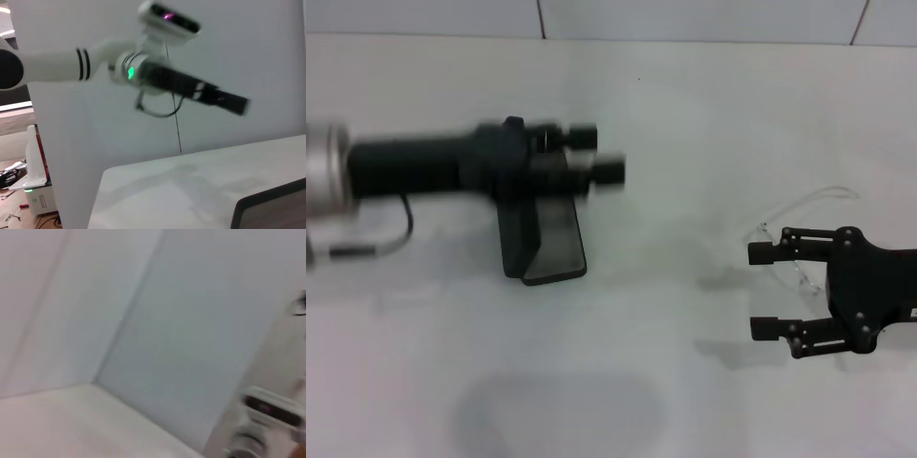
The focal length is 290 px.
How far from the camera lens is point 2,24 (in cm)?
244.3

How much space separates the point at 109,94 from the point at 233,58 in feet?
1.14

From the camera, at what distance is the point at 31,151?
2.00 m

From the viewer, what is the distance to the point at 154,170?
740mm

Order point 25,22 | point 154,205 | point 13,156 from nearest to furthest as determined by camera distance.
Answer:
point 154,205 < point 25,22 < point 13,156

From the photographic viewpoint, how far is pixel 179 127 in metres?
0.81

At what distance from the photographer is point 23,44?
2.417 feet

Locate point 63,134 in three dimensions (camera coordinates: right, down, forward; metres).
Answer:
(-0.253, 0.052, 0.796)

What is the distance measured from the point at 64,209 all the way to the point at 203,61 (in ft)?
1.89

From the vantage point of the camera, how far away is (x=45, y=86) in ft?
2.51

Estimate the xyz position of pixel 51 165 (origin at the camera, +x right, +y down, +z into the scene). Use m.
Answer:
(-0.292, 0.140, 0.817)

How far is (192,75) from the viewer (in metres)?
0.78

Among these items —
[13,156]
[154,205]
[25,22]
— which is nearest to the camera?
[154,205]

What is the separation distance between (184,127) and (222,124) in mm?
109

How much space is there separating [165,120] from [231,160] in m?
0.20

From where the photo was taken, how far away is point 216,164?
727 mm

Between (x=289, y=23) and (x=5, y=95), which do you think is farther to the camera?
(x=5, y=95)

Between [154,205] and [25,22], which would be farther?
[25,22]

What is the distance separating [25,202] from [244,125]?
81.24 inches

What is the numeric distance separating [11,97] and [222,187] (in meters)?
4.60

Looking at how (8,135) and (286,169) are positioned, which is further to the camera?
(8,135)

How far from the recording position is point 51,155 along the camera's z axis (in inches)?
31.83

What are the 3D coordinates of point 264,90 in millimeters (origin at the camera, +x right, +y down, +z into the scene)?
(301, -68, 808)
